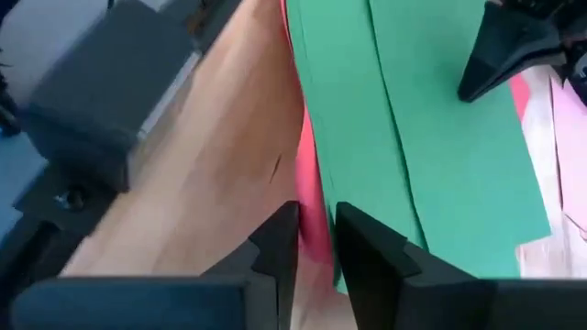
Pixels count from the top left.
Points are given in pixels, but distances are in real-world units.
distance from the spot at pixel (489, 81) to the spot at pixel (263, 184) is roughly 8.8 inches
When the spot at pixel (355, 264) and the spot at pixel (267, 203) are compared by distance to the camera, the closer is the spot at pixel (355, 264).
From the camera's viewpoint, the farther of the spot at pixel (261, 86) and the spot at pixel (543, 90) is the spot at pixel (543, 90).
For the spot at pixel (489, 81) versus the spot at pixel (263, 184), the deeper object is the spot at pixel (489, 81).
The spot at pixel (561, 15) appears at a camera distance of 9.2 inches.
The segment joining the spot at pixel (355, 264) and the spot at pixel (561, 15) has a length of 11.2 inches.
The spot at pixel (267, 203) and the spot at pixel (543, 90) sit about 18.4 inches from each other.
